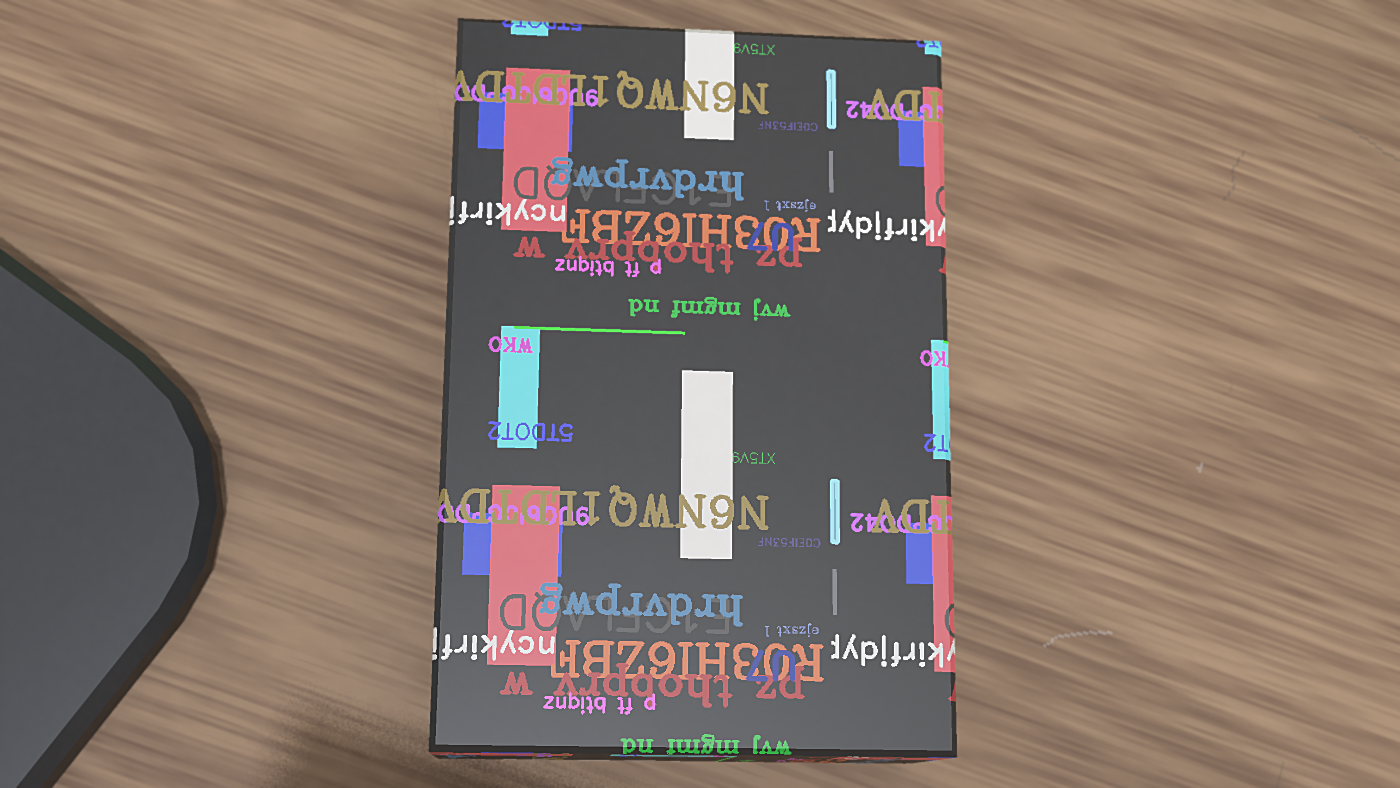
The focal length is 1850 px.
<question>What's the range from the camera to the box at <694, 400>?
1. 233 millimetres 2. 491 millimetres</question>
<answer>1. 233 millimetres</answer>
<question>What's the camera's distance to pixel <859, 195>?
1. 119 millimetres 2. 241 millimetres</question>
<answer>2. 241 millimetres</answer>
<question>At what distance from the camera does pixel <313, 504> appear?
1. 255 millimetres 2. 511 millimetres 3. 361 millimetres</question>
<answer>1. 255 millimetres</answer>
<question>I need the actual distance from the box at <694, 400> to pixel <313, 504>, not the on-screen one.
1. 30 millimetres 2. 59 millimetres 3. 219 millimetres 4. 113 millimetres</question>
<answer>2. 59 millimetres</answer>
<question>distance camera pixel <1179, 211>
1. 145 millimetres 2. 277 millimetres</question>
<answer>2. 277 millimetres</answer>
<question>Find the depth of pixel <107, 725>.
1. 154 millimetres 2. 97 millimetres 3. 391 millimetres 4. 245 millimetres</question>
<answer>4. 245 millimetres</answer>
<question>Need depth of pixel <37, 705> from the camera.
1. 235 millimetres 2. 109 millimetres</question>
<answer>1. 235 millimetres</answer>
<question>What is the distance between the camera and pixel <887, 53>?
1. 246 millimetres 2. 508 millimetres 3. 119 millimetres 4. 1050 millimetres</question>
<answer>1. 246 millimetres</answer>
